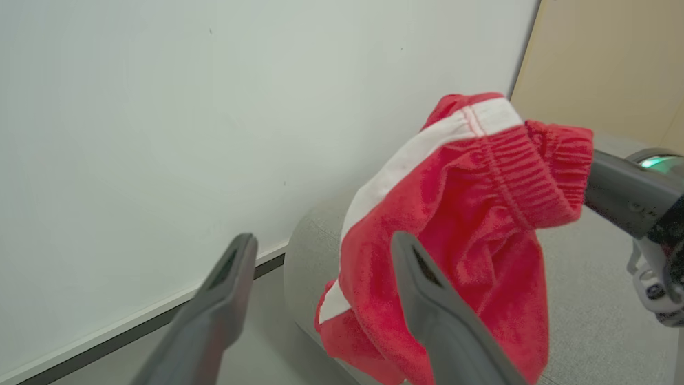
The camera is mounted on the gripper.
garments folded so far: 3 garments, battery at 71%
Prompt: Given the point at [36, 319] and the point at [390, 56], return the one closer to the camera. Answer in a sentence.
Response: For the point at [36, 319] versus the point at [390, 56], closer to the camera is the point at [36, 319].

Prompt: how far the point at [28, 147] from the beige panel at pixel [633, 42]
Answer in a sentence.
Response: The real-world distance between the point at [28, 147] and the beige panel at pixel [633, 42] is approximately 1754 millimeters.

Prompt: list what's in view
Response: red and white garment, grey padded seat, white wall, beige panel, robot grippers

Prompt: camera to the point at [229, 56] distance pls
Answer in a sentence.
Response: The depth at the point at [229, 56] is 627 millimeters.

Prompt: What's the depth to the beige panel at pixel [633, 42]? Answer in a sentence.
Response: The beige panel at pixel [633, 42] appears at a camera distance of 1252 millimeters.

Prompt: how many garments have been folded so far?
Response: 3 garments have been folded so far.

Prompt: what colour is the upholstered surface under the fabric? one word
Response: Grey

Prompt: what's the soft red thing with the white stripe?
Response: a piece of clothing with elastic ribbing

